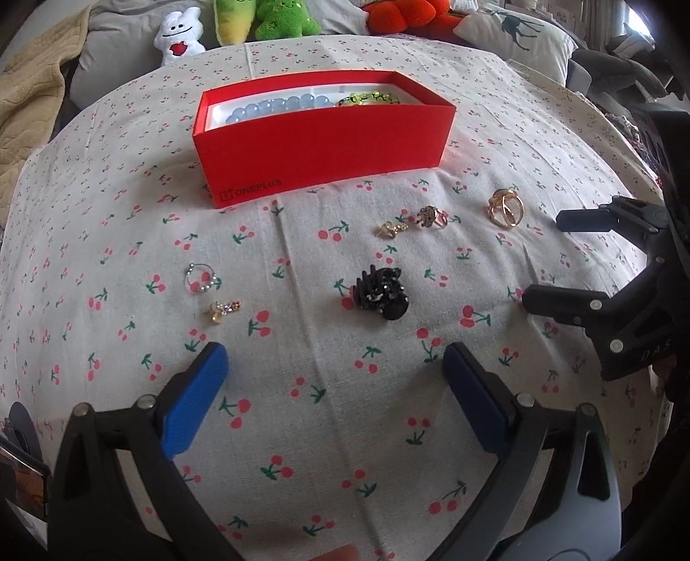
Give me the width of the black hair clip, please.
Answer: About 0.024 m.
Tell me which of the red box and the small shiny charm located at x=219, y=310 is more distant from the lens.
Answer: The red box.
Estimate how far the black hair clip located at x=379, y=291 lies from the red box located at x=279, y=152 in the physical scene.
Answer: About 0.099 m.
